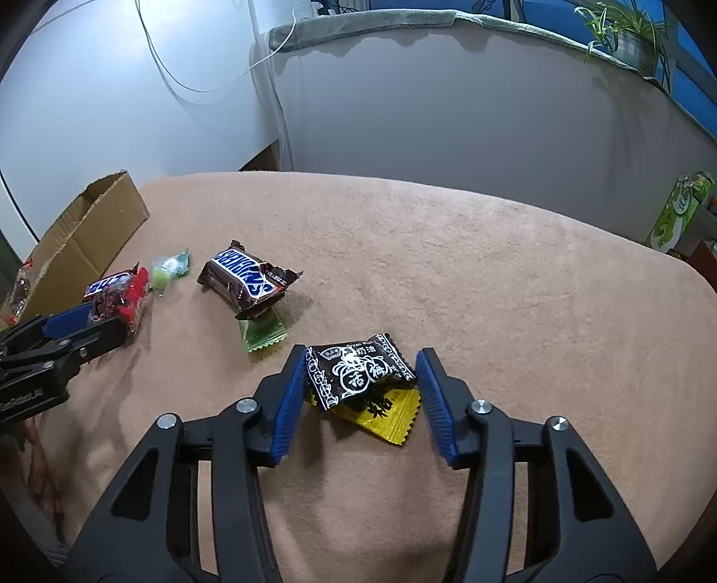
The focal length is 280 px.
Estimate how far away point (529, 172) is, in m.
0.512
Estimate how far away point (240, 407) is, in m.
0.073
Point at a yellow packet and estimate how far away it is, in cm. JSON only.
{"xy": [392, 428], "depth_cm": 10.1}
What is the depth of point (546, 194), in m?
0.531
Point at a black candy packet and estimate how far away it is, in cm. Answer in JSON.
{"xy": [344, 371], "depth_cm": 10.8}
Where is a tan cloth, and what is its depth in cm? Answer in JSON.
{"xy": [554, 314], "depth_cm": 13.1}
